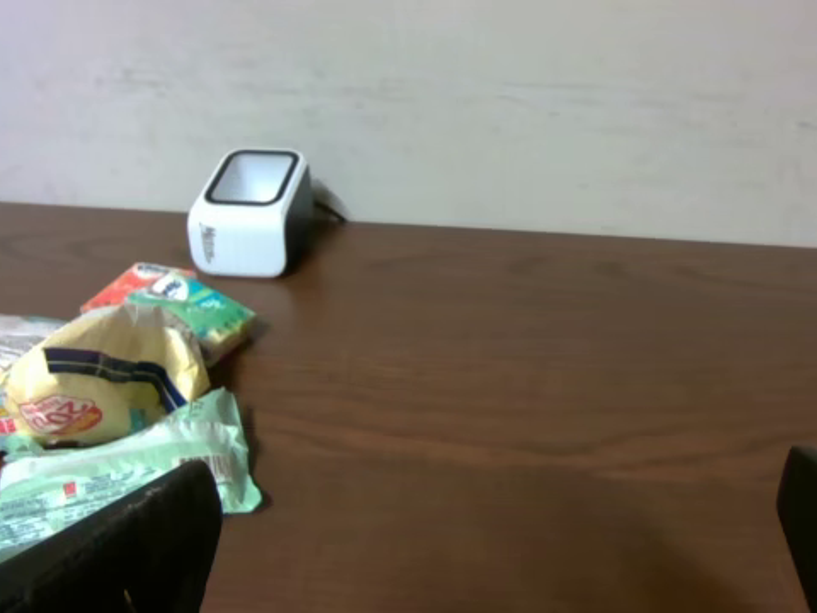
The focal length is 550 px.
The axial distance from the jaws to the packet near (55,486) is 130 millimetres.
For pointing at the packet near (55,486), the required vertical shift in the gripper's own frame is down.
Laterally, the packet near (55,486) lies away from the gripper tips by 209 millimetres left.
